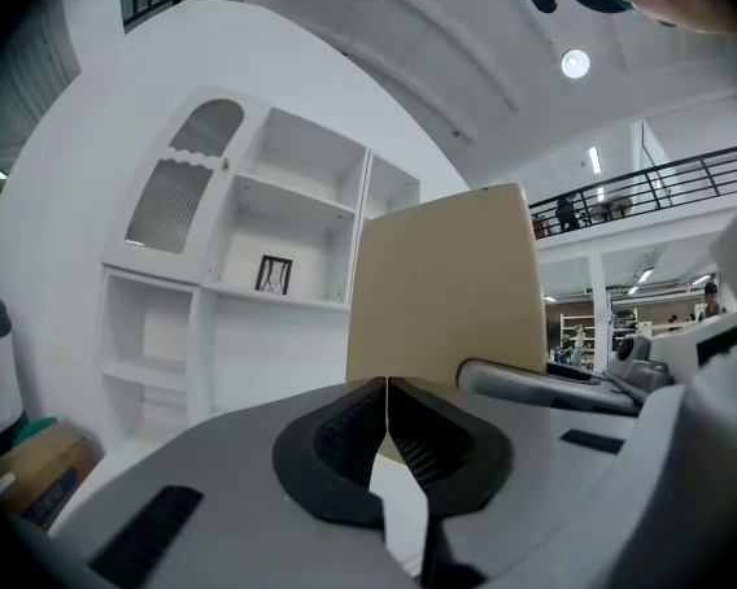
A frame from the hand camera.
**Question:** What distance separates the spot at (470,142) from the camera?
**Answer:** approximately 336 centimetres

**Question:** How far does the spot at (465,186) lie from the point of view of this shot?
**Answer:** approximately 151 centimetres

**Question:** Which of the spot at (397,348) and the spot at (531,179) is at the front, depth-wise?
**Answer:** the spot at (397,348)

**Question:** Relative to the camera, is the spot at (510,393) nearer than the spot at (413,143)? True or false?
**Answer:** true

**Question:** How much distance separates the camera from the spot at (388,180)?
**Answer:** approximately 83 centimetres

